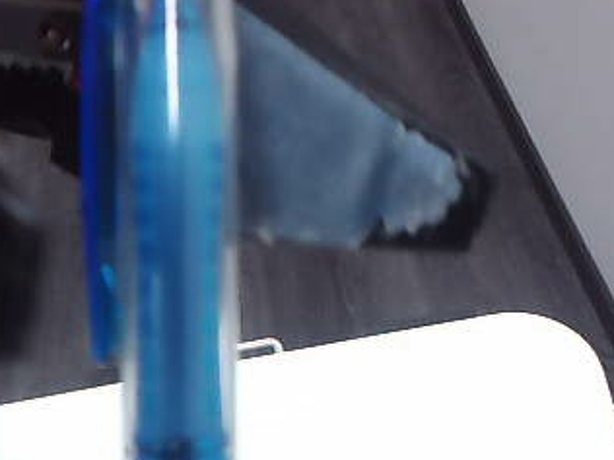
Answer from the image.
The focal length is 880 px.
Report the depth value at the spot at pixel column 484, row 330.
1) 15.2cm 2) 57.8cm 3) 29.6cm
2
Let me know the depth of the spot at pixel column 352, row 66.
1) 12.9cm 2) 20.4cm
1
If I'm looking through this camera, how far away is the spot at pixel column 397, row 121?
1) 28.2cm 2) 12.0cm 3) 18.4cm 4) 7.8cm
2
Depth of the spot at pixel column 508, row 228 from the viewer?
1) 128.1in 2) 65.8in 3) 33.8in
2
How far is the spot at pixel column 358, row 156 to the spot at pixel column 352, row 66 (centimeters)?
1.4cm
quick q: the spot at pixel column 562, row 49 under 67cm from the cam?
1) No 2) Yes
1
